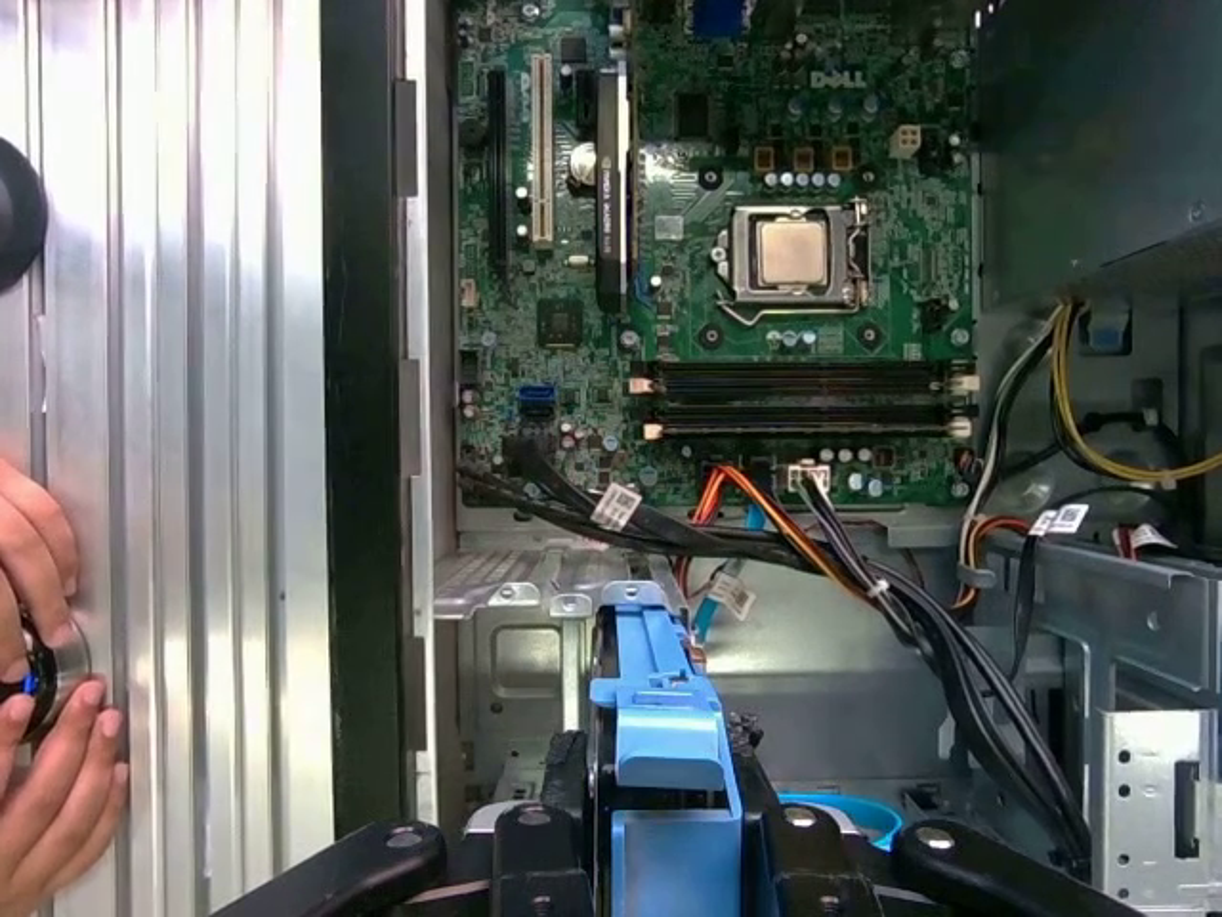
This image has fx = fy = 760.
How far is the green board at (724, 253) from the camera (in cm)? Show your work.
Physical span ≈ 24.1 cm
Opposite edges: (461, 253), (970, 253)
Span in pixels = 970 - 461 = 509 px
Distance from the camera = focal length * physical span / span in pixels = 760 * 24.1 / 509 = 36.0 cm
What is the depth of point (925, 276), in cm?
35.6
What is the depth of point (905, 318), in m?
0.356
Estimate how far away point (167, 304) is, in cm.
37.3
